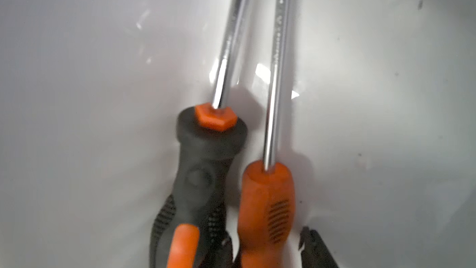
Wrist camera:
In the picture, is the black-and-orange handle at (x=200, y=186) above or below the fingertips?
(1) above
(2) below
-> (1) above
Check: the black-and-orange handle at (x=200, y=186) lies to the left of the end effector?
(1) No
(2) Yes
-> (2) Yes
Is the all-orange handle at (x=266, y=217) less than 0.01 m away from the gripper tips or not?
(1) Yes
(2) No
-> (2) No
